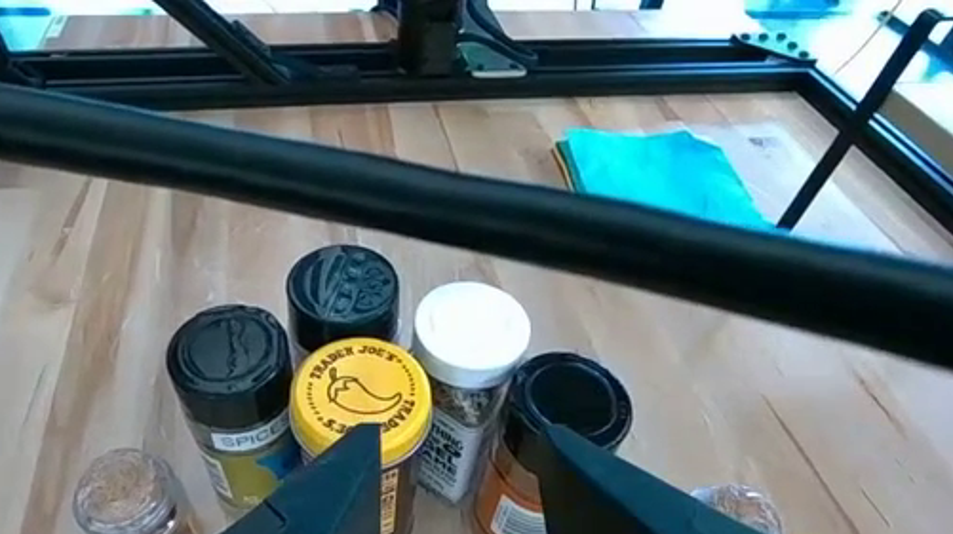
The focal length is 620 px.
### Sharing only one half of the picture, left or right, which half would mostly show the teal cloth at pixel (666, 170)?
right

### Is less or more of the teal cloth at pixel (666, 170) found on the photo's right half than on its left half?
more

